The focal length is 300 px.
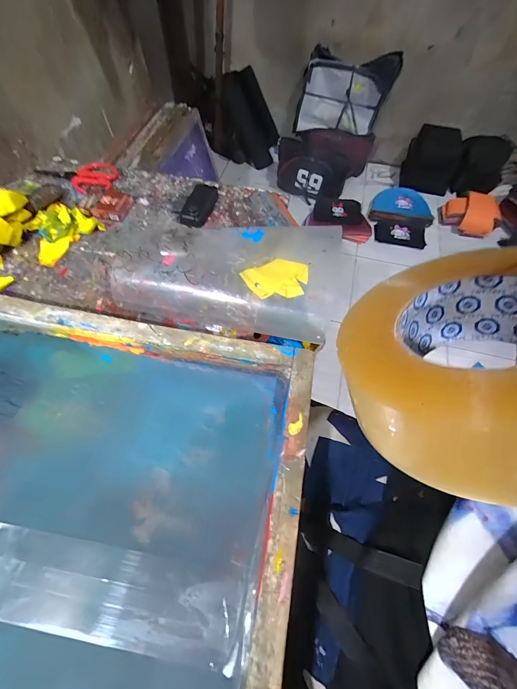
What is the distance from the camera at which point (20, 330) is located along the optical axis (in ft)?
1.527

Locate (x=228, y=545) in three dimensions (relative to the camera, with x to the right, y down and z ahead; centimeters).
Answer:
(-3.4, 22.7, 34.3)

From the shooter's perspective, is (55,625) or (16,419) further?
(16,419)

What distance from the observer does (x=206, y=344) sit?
1.395 ft

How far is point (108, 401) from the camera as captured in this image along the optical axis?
0.414m

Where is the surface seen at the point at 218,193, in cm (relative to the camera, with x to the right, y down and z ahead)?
(-8.3, -31.5, 63.5)

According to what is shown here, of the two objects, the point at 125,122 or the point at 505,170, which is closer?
the point at 125,122

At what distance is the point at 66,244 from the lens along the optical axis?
55.0cm

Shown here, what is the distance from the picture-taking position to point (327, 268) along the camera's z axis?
51.06 inches

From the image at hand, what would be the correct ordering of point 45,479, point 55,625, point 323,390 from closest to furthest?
point 55,625
point 45,479
point 323,390

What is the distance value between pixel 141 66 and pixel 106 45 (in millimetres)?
163

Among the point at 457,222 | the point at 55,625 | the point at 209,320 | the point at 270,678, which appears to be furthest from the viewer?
the point at 457,222

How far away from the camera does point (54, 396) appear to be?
0.418 metres

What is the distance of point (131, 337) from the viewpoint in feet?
1.410

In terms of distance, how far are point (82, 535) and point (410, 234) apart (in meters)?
1.537

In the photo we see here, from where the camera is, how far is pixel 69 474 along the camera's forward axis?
370 millimetres

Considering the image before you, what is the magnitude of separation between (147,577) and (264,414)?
0.220 metres

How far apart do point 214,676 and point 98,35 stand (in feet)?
3.957

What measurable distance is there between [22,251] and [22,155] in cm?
24.3

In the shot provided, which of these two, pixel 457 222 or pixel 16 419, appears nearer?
pixel 16 419

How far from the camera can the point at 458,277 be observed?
19.0 centimetres

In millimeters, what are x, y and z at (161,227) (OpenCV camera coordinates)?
(-187, -227, 587)

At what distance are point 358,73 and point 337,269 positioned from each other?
2.502 feet
